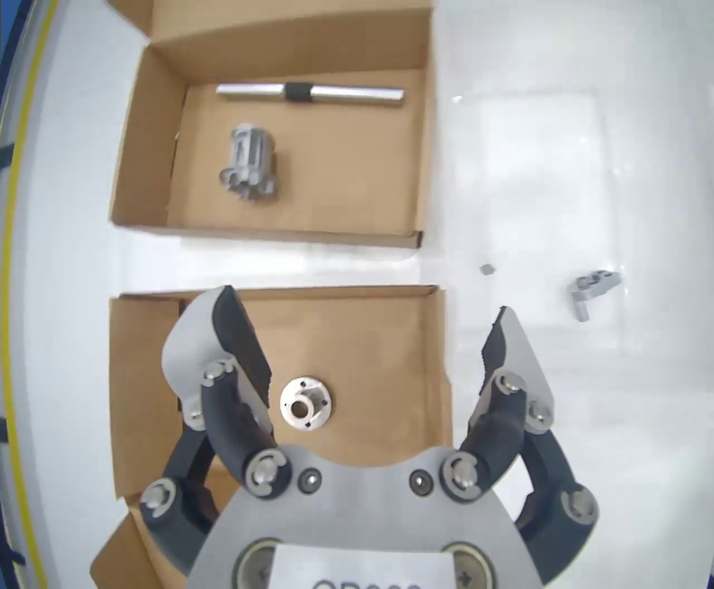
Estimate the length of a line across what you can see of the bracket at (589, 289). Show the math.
Actual size ≈ 4.5 cm
Edge pixels: (573, 309), (606, 270)
Size in pixels = √((606 − 573)² + (309 − 270)²) = 51 px
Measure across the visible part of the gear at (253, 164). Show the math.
Actual size ≈ 7.6 cm
Edge pixels: (243, 199), (264, 129)
Size in pixels = √((264 − 243)² + (199 − 129)²) = 73 px
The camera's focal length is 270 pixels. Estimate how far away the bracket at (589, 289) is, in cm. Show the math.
Depth = focal length × actual size ÷ size in pixels = 270 × 4.5 ÷ 51 = 23.8 cm
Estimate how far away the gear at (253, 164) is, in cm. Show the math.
Depth = focal length × actual size ÷ size in pixels = 270 × 7.6 ÷ 73 = 28.1 cm
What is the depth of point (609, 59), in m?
0.249
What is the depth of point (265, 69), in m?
0.305
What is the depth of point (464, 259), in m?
0.264
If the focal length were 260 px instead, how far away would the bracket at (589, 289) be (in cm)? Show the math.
Depth = focal length × actual size ÷ size in pixels = 260 × 4.5 ÷ 51 = 22.9 cm
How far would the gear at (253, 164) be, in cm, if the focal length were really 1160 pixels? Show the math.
Depth = focal length × actual size ÷ size in pixels = 1160 × 7.6 ÷ 73 = 120.8 cm
